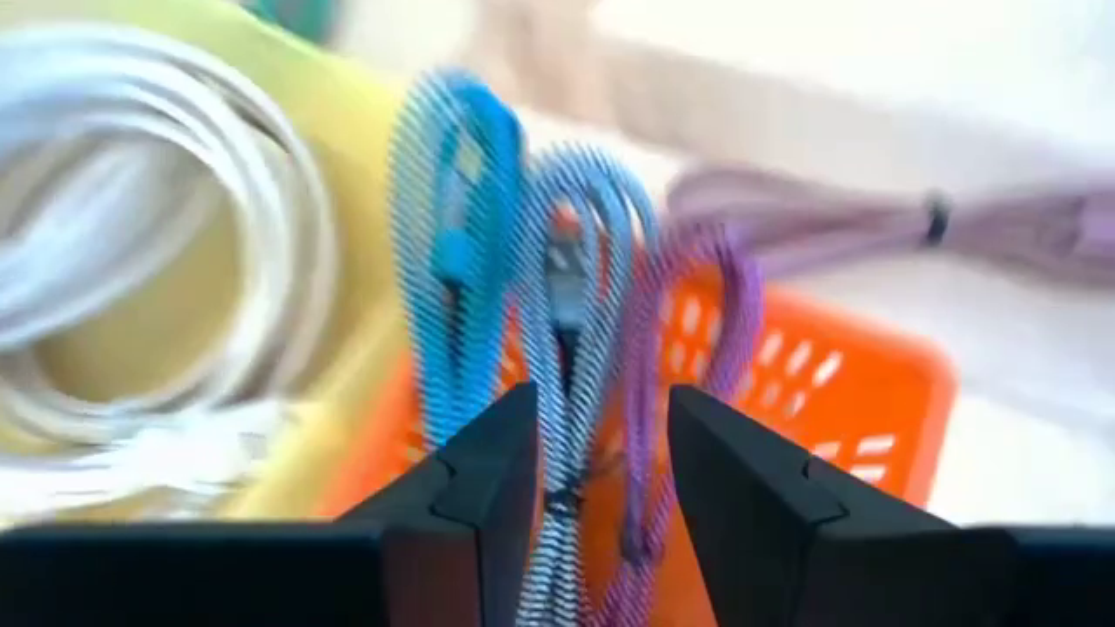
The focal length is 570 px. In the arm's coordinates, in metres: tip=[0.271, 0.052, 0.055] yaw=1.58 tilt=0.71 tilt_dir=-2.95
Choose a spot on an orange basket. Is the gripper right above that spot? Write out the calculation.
Orange basket: pixel (849, 384)
Going straight down, the gripper lands at: (617, 420)
Error right in the picture ≈ 0.053 m
Error up in the picture ≈ 0.010 m
Picture right, in the arm's axes = (cos(yaw), sin(yaw)) = (cos(1.58), sin(1.58)) = (-0.009, 1.000)
Picture up, in the arm's axes = (-sin(yaw), cos(yaw)) = (-1.000, -0.009)
Move = error right × picture right + error up × picture up = 0.053 × (-0.009, 1.000) + 0.010 × (-1.000, -0.009) = (-0.010, 0.053) m
Target = tip + move = (0.271, 0.052) + (-0.010, 0.053) = (0.261, 0.105) m
Length of the move = √((-0.010)² + 0.053²) = 0.054 m
Lined up (within 0.02 m)? 0.054 ≥ 0.02, so no
